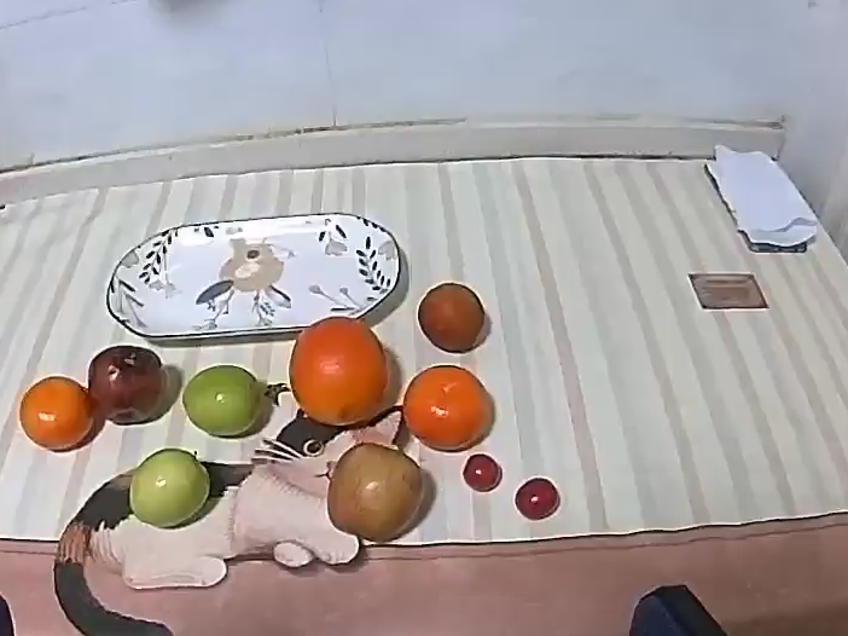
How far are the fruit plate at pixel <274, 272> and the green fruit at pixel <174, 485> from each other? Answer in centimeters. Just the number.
26.3
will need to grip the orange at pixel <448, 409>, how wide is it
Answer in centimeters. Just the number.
6.6
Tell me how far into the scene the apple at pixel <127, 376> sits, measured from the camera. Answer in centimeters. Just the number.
57.8
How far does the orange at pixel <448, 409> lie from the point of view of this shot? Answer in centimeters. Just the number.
53.8
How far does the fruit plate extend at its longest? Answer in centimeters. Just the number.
27.8
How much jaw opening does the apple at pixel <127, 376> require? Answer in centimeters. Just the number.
6.3
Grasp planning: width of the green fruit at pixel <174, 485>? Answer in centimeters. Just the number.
5.7
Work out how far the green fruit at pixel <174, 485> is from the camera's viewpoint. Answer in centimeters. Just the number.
51.8
